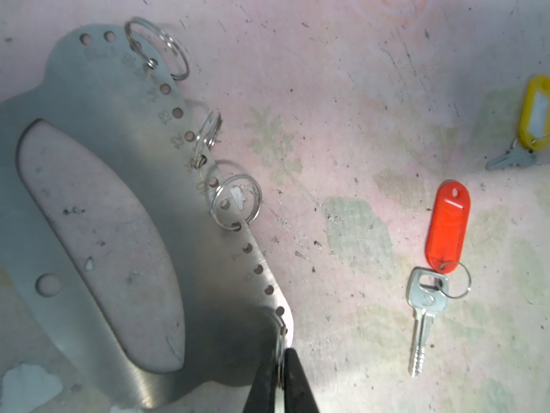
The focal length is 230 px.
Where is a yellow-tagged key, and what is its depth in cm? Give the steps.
Pixel: (537, 116)
Endpoints: (531, 150), (545, 75)
Apparent span = √((545 - 531)² + (150 - 75)²) = 76 px
True span ≈ 4.7 cm
Distance from the camera = focal length × true span / apparent span = 230 × 4.7 / 76 = 14.2 cm
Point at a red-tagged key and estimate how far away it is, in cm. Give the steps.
Pixel: (446, 231)
Endpoints: (439, 272), (457, 182)
Apparent span = √((457 - 439)² + (272 - 182)²) = 92 px
True span ≈ 4.9 cm
Distance from the camera = focal length × true span / apparent span = 230 × 4.9 / 92 = 12.2 cm
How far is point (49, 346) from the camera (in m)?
0.09
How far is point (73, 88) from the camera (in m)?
0.09
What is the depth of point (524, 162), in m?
0.14
